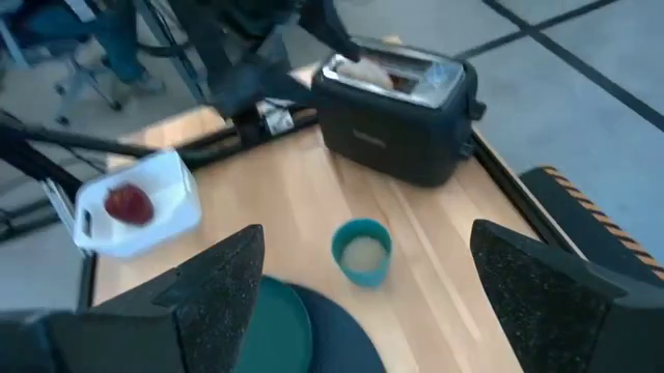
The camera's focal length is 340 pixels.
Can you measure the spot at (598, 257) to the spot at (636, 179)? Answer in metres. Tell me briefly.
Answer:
Just about 0.44 m.
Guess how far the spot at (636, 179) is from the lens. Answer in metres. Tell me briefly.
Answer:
Close to 1.38 m.
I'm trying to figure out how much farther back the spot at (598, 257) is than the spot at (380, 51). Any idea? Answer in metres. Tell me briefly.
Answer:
Something like 0.70 m.
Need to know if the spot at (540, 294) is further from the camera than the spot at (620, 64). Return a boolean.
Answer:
false
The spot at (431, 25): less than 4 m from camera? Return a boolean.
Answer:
true
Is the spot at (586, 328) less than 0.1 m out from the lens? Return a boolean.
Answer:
true
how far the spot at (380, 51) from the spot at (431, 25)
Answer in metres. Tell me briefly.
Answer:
Around 2.03 m.
